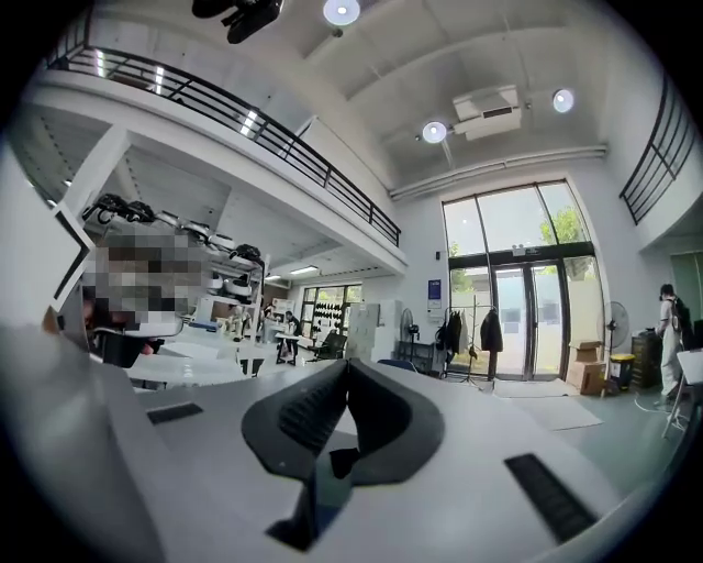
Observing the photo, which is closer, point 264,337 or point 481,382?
point 481,382

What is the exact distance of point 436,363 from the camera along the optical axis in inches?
123.17

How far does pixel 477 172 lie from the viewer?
10.094 ft

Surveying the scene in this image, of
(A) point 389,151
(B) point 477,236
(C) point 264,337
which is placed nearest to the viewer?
(B) point 477,236

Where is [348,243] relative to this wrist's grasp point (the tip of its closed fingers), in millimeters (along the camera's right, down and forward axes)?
(-46, -635, 2659)

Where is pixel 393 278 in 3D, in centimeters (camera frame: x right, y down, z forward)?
(112.6, 2.0, 437.8)

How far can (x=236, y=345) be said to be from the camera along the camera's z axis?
137.7 centimetres

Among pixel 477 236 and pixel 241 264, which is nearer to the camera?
pixel 241 264

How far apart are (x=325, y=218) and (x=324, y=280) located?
3784 millimetres

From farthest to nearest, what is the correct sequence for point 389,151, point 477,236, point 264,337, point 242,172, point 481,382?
1. point 264,337
2. point 389,151
3. point 477,236
4. point 481,382
5. point 242,172

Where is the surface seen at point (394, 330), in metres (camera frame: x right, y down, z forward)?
(0.982, 1.197, 3.630)

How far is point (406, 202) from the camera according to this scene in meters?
4.727

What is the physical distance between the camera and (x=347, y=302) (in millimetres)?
5442

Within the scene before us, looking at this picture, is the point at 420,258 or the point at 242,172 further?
the point at 420,258

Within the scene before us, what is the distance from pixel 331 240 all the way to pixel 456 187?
364.5 cm

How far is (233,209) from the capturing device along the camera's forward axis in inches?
90.94

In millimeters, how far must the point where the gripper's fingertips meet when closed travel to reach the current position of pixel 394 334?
3816

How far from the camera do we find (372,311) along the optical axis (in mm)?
4097

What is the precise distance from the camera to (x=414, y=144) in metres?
3.718

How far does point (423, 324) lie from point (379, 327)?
3.372 feet

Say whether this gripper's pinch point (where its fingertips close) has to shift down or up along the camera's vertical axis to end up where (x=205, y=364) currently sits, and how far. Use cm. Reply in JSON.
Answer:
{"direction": "down", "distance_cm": 93.5}

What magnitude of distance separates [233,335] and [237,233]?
2.452 metres

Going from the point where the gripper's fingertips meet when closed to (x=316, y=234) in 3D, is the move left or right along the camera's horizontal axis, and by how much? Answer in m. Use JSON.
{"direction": "left", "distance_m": 0.670}

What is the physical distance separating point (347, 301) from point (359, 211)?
303.3 centimetres

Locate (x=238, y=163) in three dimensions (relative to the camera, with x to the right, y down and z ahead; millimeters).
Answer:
(-1217, -1237, 1372)

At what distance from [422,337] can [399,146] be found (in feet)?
16.677

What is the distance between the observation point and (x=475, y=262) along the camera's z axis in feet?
10.943
